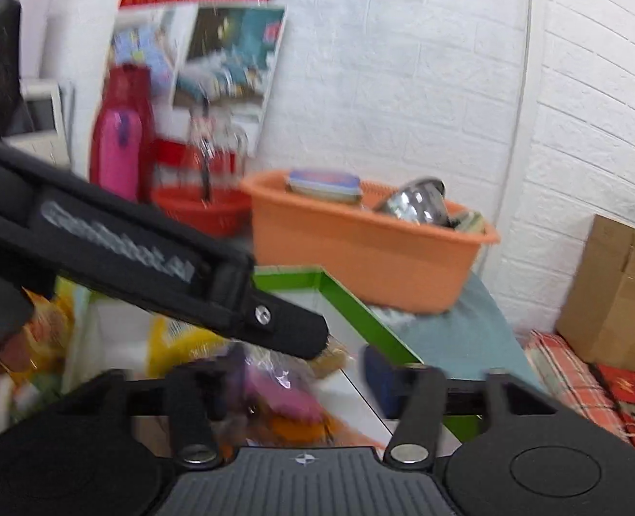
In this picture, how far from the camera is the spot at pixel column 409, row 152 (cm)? Maybe 59.4 cm.
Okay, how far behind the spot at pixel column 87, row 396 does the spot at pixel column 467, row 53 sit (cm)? Just about 44.8 cm.
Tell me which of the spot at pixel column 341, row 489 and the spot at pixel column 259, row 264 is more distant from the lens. The farther one is the spot at pixel column 259, row 264.
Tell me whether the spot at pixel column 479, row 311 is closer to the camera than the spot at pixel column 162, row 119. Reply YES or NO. YES
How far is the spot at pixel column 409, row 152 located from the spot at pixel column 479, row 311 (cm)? 29.5 cm
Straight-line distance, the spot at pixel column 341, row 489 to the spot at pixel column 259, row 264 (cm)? That's roughly 42.5 cm.
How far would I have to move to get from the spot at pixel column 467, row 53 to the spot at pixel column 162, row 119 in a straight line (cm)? Around 57.9 cm, point to point.
